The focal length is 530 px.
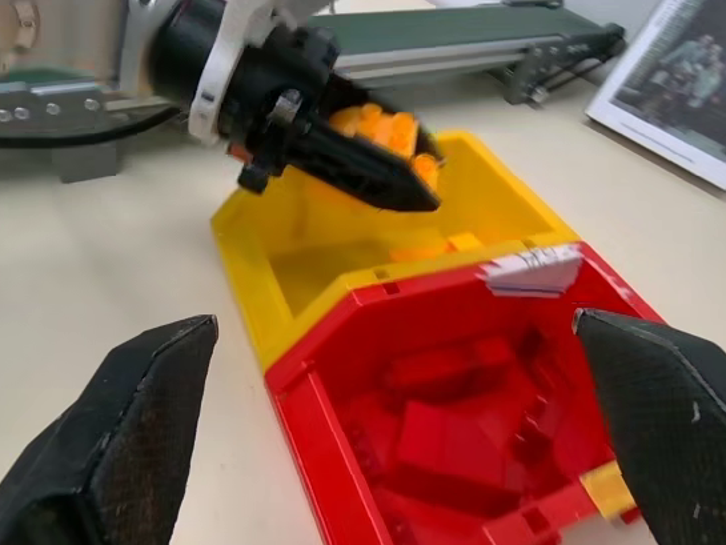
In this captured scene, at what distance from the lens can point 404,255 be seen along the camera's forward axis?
328 mm

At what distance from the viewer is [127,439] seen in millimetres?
63

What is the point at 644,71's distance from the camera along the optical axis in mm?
529

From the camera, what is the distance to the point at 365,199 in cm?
24.6

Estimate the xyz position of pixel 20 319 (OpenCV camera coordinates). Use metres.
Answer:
(-0.191, 0.026, 0.284)

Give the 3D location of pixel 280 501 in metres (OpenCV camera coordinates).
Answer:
(-0.037, 0.103, 0.233)

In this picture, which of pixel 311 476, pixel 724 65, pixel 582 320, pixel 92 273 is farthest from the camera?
pixel 724 65

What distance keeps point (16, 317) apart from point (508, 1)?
59.6cm

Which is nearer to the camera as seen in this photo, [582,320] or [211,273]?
[582,320]

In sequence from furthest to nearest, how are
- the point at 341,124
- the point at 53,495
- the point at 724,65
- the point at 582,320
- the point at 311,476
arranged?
1. the point at 724,65
2. the point at 341,124
3. the point at 311,476
4. the point at 582,320
5. the point at 53,495

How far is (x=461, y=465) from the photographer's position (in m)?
0.222

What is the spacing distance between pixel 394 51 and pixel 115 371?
0.448 m

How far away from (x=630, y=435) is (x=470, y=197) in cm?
27.1

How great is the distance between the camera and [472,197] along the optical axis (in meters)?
0.341

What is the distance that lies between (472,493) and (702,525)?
171 millimetres

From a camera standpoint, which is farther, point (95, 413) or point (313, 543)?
point (313, 543)

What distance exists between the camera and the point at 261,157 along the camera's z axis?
9.07 inches

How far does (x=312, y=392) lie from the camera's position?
0.224m

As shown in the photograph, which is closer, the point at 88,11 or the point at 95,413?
the point at 95,413

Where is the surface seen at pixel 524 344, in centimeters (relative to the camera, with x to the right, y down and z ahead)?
(9.0, 4.0, 29.6)

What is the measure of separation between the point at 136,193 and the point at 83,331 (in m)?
0.130

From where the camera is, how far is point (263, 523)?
22.5cm

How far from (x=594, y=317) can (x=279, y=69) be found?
17.5cm
